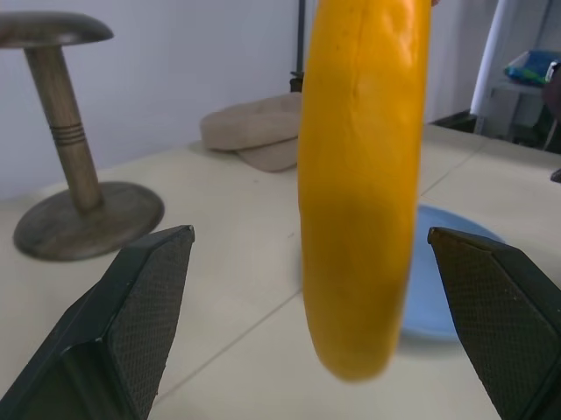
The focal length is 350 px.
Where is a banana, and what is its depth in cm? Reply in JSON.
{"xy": [363, 175], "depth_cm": 7.7}
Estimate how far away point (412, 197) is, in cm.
8.4
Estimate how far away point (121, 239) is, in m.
0.365
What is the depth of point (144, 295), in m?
0.068
